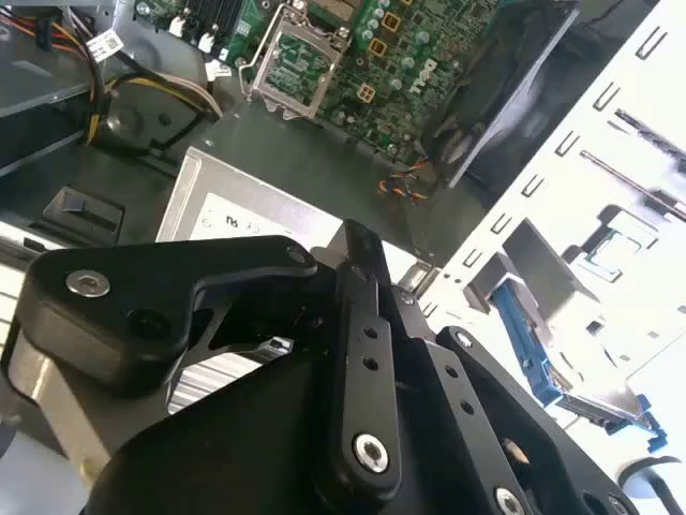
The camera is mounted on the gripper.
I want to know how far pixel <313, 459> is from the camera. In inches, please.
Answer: Around 2.5 inches.
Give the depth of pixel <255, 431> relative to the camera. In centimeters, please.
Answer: Around 6.5 centimeters.
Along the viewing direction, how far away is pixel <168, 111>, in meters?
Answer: Around 0.339 meters.
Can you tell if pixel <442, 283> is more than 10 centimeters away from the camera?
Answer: Yes.
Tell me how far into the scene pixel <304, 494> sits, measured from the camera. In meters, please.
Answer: Around 0.059 meters.
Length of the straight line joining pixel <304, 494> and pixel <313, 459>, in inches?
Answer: Around 0.2 inches.
